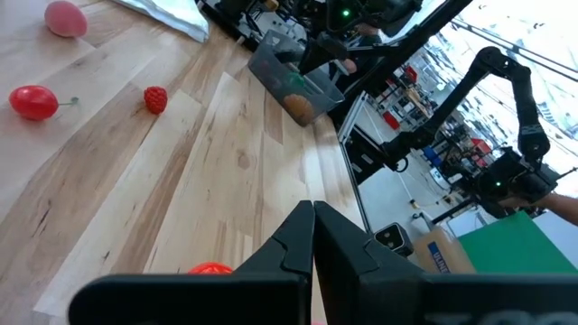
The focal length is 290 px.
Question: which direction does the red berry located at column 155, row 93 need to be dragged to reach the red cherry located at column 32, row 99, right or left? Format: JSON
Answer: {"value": "left"}

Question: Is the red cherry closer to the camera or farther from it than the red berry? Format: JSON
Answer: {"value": "closer"}

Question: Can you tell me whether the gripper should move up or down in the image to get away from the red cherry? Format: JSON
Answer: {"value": "down"}

